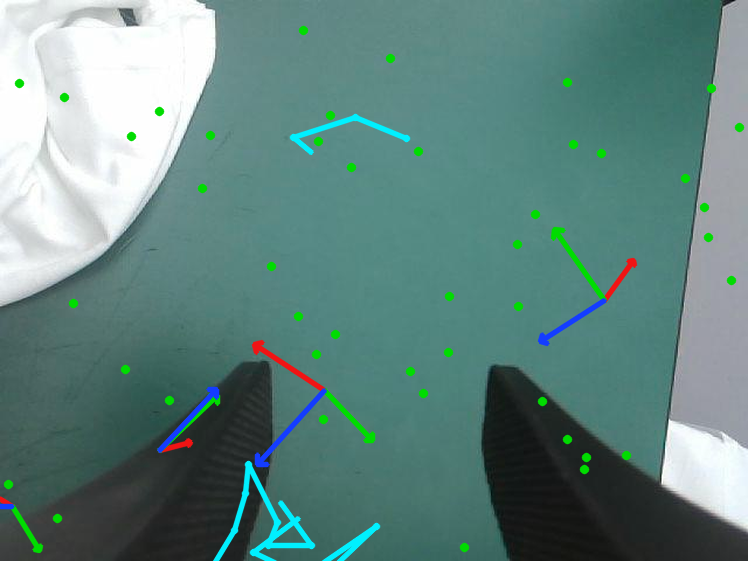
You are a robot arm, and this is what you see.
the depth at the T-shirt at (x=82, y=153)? 327 mm
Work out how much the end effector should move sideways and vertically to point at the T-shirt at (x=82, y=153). left: 165 mm, then up: 10 mm
